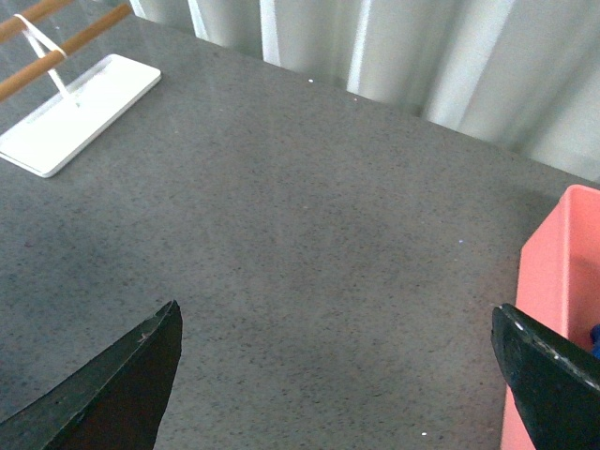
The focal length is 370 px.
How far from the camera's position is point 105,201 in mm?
478

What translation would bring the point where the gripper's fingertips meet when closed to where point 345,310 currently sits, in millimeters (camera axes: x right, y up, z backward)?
(40, -64, -297)

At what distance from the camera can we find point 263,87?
23.63 inches

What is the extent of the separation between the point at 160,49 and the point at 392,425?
68.3cm

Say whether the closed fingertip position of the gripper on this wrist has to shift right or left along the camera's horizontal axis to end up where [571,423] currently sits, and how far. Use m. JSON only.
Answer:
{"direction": "right", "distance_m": 0.046}

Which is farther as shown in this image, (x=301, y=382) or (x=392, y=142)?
(x=392, y=142)

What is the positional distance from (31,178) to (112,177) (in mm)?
110

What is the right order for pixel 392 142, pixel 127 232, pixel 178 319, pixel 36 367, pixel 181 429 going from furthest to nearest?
pixel 392 142 > pixel 127 232 > pixel 36 367 > pixel 181 429 > pixel 178 319

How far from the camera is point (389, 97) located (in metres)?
0.59

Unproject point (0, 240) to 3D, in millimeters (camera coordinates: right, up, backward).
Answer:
(-361, -13, -445)

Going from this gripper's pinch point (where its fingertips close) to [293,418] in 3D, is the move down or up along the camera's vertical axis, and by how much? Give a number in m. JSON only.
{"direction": "down", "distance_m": 0.152}

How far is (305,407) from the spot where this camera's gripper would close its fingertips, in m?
0.28

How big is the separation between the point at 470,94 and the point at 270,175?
29.2cm

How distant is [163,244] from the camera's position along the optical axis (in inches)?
17.44

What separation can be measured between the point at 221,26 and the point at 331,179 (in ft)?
1.19

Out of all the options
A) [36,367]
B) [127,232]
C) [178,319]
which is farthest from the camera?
[127,232]

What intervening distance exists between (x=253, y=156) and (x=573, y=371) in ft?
1.57

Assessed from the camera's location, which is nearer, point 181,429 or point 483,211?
point 181,429

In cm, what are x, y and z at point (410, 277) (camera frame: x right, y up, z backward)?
(12.4, -5.4, -42.0)

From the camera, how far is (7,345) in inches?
14.93

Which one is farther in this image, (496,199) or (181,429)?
(496,199)

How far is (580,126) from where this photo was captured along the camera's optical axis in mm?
473

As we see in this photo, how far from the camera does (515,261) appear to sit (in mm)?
429

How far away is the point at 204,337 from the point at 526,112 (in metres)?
0.51

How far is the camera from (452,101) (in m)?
0.53

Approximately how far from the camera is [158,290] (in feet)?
1.35

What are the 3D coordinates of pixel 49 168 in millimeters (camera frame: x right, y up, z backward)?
(-338, 83, -498)
